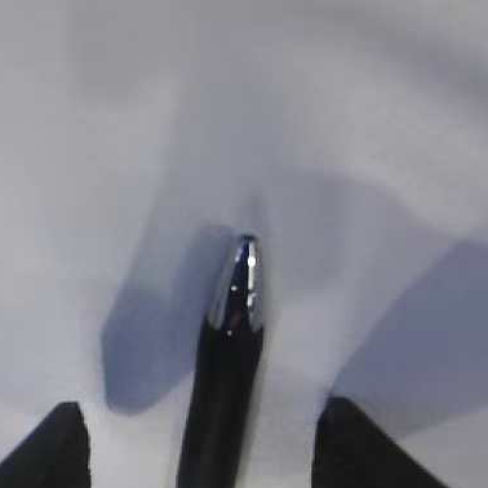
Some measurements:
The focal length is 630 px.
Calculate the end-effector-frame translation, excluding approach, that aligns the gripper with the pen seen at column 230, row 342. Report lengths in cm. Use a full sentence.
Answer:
The lateral and vertical move bringing the gripper in line with the pen seen at column 230, row 342 is 0.6 centimeters right and 1.9 centimeters up.
